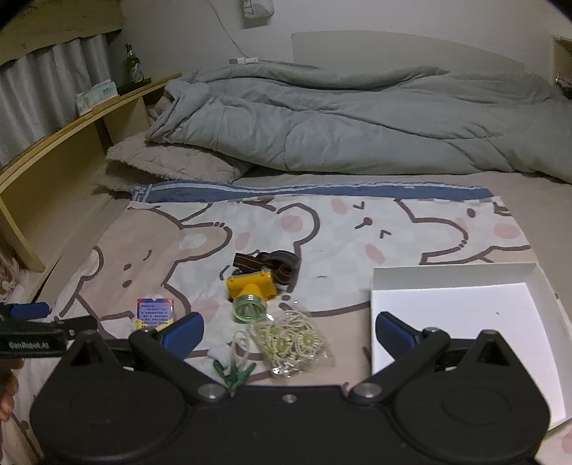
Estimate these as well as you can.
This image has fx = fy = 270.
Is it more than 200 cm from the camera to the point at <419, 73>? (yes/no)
No
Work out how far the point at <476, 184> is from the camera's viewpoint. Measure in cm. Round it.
Around 59 cm
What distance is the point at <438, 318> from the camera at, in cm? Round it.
Around 34 cm
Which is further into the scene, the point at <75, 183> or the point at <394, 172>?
The point at <75, 183>
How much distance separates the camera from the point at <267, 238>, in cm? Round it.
Around 52 cm
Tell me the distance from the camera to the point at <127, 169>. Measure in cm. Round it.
Around 69 cm
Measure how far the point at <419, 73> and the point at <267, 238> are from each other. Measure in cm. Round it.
Around 91 cm
